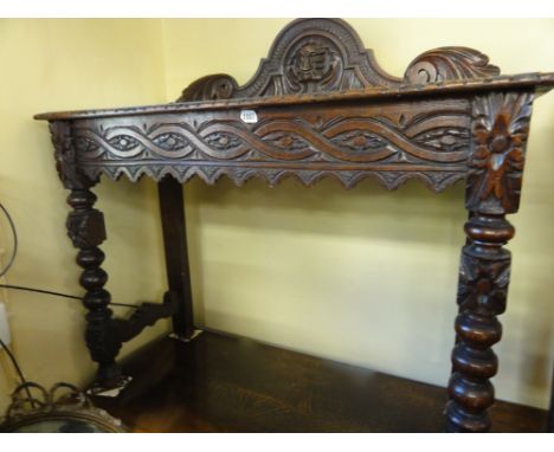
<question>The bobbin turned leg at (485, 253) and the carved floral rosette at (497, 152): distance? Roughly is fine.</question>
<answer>about 158 millimeters</answer>
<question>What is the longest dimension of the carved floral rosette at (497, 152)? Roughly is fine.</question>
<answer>about 179 millimeters</answer>
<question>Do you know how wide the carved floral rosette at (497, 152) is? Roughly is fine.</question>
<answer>about 78 millimeters</answer>
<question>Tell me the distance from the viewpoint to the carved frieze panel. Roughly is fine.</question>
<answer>about 805 millimeters</answer>
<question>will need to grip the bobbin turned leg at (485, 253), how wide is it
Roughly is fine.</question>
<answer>about 74 millimeters</answer>
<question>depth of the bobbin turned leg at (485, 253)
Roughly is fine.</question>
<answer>about 705 millimeters</answer>
